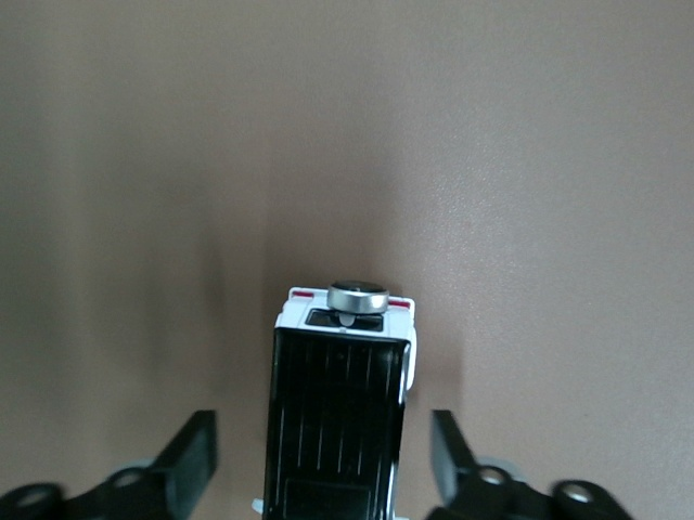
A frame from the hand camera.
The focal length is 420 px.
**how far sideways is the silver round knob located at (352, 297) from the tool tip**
1.1 centimeters right.

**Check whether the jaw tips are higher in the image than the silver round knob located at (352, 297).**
No.

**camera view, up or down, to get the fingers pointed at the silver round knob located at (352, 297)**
Up.

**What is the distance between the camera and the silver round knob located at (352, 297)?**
Roughly 13.9 centimeters.

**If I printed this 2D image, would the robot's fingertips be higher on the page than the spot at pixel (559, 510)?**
Yes.

